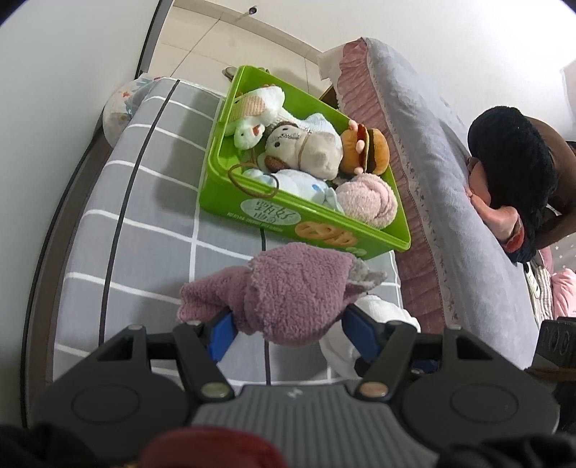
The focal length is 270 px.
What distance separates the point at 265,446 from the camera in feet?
0.136

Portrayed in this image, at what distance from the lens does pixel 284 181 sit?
0.255m

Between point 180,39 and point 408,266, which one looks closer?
point 408,266

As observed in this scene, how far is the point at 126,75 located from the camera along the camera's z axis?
40.8 cm

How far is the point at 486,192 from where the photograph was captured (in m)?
0.547

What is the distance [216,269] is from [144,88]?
31.1 cm

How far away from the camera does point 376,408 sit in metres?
0.053

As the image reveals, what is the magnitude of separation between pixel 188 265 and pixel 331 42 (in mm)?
1651

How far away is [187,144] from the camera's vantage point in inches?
10.21

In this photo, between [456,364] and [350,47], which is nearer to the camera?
[456,364]

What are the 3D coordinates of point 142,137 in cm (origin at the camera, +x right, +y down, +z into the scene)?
(-15.7, -11.7, 22.9)

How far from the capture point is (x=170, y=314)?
0.191 m

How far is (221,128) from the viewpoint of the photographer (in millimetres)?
214

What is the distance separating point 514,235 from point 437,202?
10.69 inches

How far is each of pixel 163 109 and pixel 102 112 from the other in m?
0.266

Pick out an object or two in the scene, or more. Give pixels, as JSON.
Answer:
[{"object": "glove", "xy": [378, 313]}]

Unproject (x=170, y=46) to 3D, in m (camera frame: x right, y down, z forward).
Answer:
(-0.495, -0.819, 0.762)

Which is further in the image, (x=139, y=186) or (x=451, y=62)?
(x=451, y=62)
